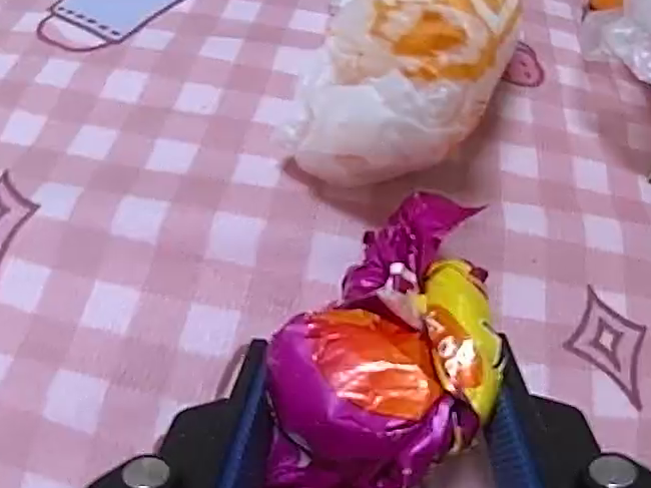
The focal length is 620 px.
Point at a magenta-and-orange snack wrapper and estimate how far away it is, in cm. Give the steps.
Position in the image: (366, 405)
Endpoints: (268, 379), (464, 394)
Size in the image = sqrt((464 - 268)^2 + (394 - 379)^2) = 197 px
Actual size ≈ 3.4 cm
Distance from the camera = focal length * actual size / size in the image = 620 * 3.4 / 197 = 10.7 cm
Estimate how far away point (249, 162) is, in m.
0.164
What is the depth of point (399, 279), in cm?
11.7
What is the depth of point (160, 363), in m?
0.124
